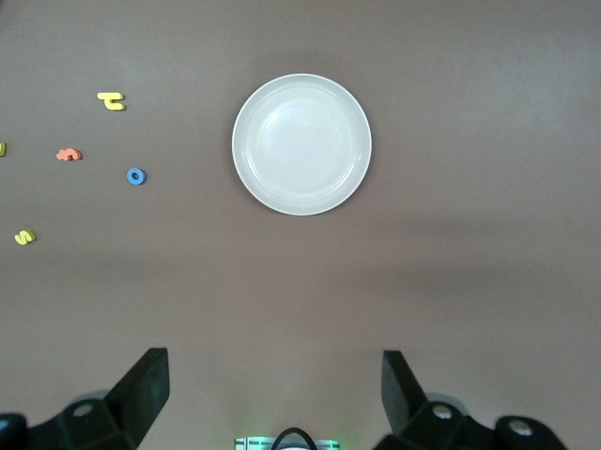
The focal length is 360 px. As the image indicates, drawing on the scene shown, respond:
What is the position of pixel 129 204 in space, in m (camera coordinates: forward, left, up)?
(0.563, 0.270, 0.034)

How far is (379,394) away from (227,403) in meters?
0.274

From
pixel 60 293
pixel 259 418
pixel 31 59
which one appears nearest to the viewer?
pixel 31 59

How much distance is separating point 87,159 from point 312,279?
0.392m

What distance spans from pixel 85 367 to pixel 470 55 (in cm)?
80.0

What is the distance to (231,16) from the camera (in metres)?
0.496

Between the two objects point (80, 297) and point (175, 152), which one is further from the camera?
point (80, 297)

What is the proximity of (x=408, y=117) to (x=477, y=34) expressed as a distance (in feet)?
0.469

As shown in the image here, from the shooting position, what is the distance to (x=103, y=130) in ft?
1.754

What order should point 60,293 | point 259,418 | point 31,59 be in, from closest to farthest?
point 31,59
point 60,293
point 259,418

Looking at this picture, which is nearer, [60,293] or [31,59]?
[31,59]

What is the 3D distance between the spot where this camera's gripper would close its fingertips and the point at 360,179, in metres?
0.399

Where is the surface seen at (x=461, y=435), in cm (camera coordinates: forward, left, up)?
(9.6, -4.2, -5.6)

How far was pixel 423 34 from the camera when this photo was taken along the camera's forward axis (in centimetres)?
50.1

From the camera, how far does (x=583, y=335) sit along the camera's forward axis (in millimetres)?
611

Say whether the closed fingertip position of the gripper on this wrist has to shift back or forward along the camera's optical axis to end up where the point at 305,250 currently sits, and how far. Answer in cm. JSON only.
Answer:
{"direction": "forward", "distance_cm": 41.6}

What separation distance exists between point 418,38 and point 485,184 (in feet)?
0.773

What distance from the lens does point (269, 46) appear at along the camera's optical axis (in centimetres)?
50.5

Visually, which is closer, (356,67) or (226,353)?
(356,67)

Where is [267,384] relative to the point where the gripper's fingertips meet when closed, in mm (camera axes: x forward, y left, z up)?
(479, 53, -222)

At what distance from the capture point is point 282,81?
0.498 metres

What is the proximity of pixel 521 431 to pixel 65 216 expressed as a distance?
64.5cm

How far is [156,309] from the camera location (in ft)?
1.993

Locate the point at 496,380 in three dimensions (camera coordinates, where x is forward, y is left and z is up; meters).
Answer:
(0.636, -0.341, -0.272)

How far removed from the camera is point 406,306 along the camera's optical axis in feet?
1.975

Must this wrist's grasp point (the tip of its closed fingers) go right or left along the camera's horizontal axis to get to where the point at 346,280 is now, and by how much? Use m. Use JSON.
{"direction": "right", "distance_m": 0.082}

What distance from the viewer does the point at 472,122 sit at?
1.738 ft
